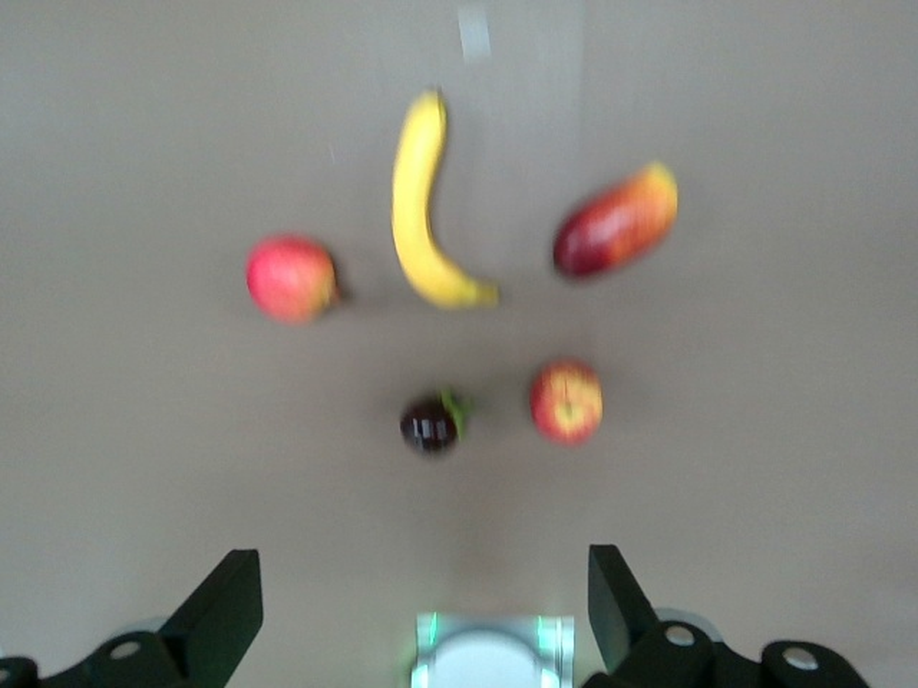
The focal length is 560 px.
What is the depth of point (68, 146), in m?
0.53
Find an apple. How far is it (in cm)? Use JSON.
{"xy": [567, 402], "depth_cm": 50.9}
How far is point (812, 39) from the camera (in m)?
0.46
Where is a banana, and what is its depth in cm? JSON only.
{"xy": [423, 215], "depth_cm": 49.8}
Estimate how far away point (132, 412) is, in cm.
61.7
